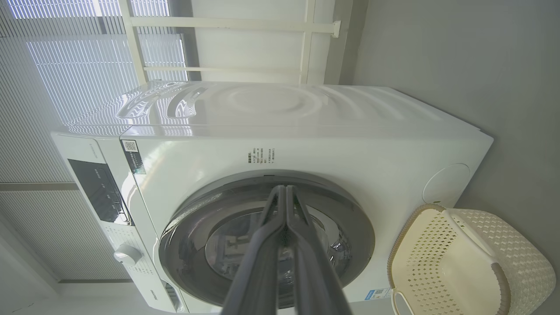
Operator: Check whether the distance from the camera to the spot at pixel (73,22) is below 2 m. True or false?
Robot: true
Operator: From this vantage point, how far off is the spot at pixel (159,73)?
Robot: The spot at pixel (159,73) sits about 1.175 m away.
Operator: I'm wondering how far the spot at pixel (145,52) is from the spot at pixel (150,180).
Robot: Just about 1.127 m.
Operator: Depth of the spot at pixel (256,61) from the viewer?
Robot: Estimated at 1.157 m.
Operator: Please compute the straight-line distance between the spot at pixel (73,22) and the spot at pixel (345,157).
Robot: Estimated: 1.599 m.
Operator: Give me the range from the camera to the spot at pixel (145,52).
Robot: Around 1.135 m.
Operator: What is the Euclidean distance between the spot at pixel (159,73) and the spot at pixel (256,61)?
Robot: They're about 0.543 m apart.
